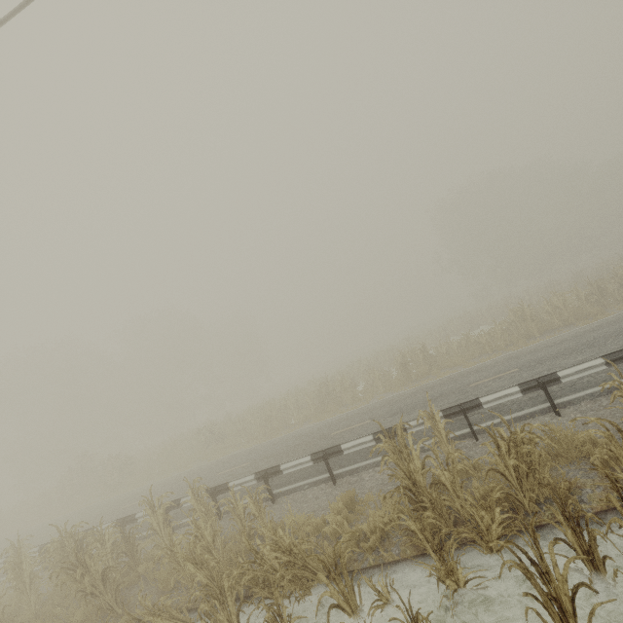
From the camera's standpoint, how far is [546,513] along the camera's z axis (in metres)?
5.08

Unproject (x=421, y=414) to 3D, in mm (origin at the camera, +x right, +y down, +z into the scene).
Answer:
(2499, 2323, 7047)

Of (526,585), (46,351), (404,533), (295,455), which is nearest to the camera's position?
(526,585)

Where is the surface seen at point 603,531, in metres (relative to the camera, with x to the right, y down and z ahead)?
(4.34, 3.26, 4.63)

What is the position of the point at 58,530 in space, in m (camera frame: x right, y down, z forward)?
(-7.26, 6.28, 8.95)

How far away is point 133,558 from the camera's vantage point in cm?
843

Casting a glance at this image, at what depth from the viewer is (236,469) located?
45.6 ft

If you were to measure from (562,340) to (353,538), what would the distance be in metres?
12.2

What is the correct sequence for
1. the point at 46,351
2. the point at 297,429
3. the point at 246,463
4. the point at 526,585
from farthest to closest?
the point at 46,351 > the point at 297,429 > the point at 246,463 > the point at 526,585

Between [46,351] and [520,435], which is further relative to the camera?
[46,351]

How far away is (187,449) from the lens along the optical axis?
27125mm

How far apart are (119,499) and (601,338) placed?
81.0ft

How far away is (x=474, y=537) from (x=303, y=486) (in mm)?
6003

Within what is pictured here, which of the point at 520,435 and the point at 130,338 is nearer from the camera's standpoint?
the point at 520,435

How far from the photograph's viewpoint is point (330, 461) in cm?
1030

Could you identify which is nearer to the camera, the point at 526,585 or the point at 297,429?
the point at 526,585

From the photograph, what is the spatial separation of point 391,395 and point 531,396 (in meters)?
7.77
